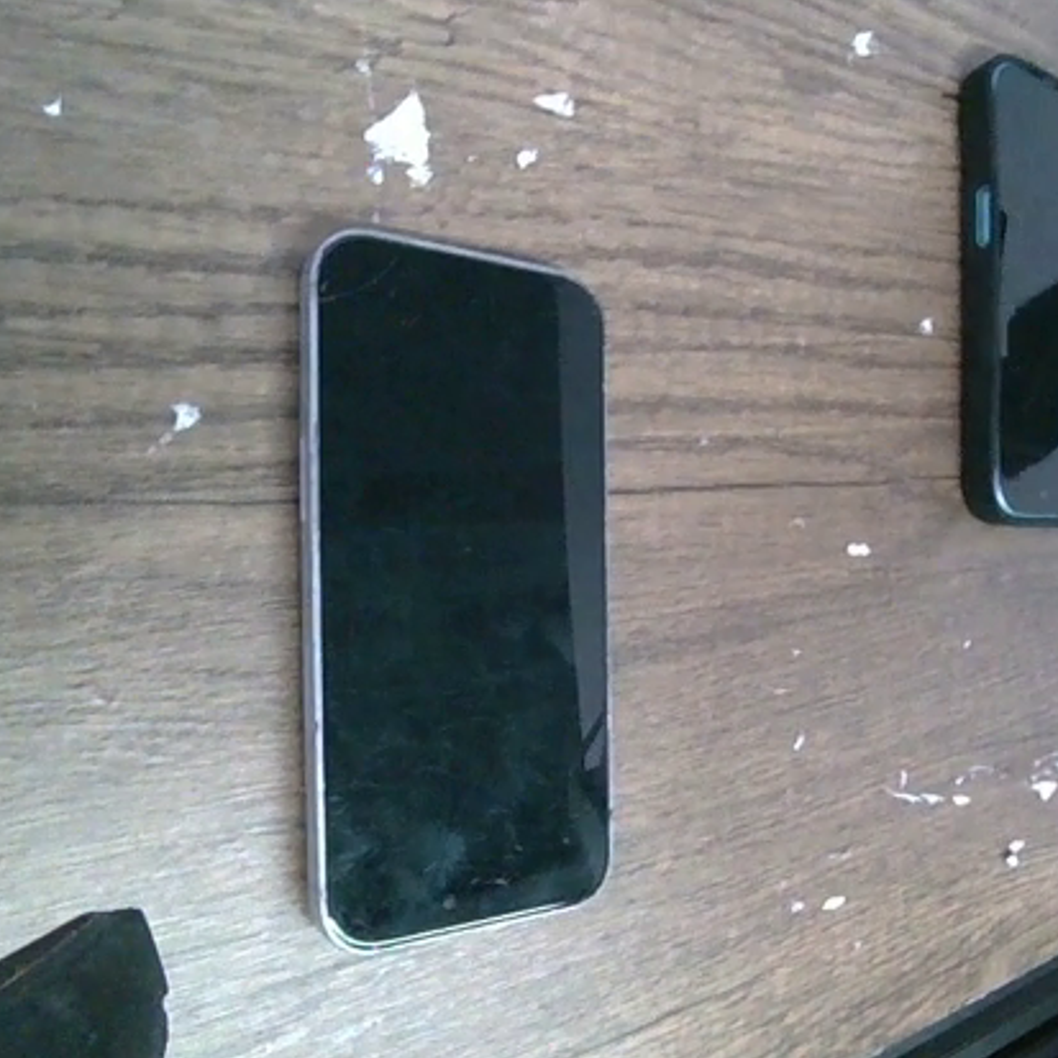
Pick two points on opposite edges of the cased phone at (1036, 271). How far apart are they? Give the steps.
Real size ~ 15.2 cm
Opposite edges: (1035, 67), (1038, 526)
Size in pixels = sqrt((1038 - 1035)**2 + (526 - 67)**2) = 459 px
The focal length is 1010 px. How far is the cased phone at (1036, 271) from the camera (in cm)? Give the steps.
Distance from the camera = focal length * real size / size in pixels = 1010 * 15.2 / 459 = 33.4 cm
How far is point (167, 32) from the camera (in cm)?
18.7
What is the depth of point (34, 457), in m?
0.176
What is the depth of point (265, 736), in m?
0.200
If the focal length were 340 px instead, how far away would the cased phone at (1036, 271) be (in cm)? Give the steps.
Distance from the camera = focal length * real size / size in pixels = 340 * 15.2 / 459 = 11.3 cm
